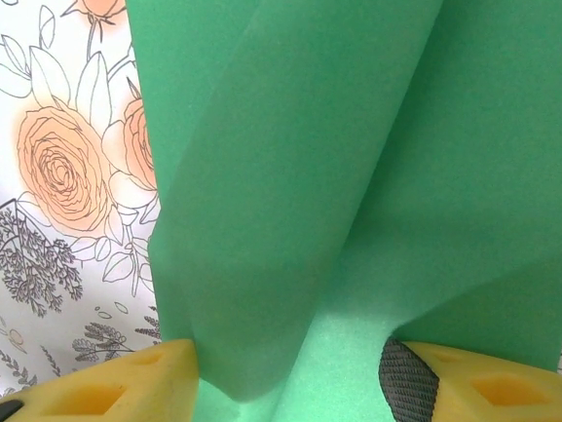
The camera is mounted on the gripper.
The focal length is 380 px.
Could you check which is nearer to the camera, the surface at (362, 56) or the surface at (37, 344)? surface at (362, 56)
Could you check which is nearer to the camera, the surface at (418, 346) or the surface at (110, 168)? surface at (418, 346)
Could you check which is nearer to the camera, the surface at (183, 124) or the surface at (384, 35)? surface at (384, 35)
